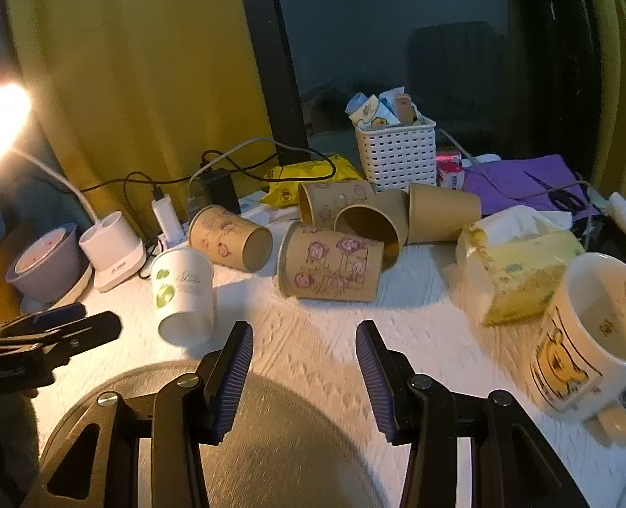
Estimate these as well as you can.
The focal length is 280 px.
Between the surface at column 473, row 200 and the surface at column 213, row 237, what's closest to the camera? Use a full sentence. Of the surface at column 473, row 200 and the surface at column 213, row 237, the lower depth value goes to the surface at column 473, row 200.
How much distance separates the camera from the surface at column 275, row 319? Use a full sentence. The distance between the lens and the surface at column 275, row 319 is 26.0 centimeters.
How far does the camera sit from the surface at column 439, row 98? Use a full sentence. The surface at column 439, row 98 has a depth from the camera of 55.6 centimeters.
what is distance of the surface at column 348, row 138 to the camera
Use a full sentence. From the look of it, the surface at column 348, row 138 is 46.6 centimeters from the camera.
